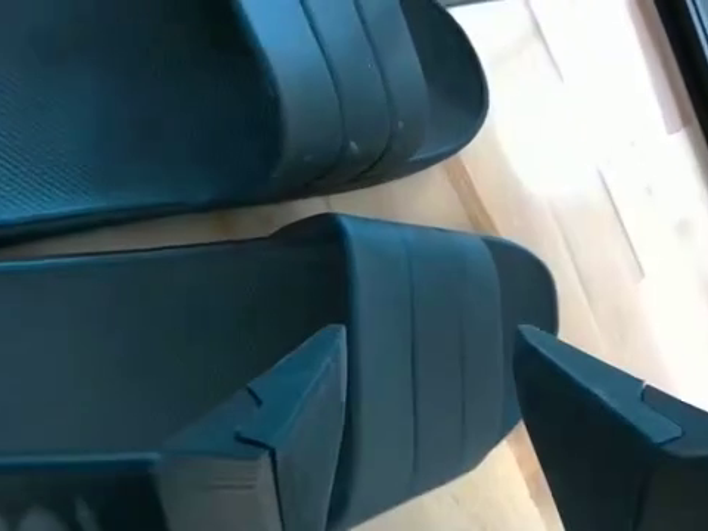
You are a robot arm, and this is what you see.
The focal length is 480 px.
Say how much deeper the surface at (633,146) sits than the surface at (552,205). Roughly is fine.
0.04 m
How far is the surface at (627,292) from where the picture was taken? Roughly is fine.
0.27 m
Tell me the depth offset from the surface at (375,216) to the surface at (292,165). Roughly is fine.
-0.06 m
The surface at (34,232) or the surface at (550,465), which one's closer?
the surface at (550,465)
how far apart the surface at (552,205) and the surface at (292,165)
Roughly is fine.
0.17 m
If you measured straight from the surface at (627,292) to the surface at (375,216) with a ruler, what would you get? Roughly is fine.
0.17 m
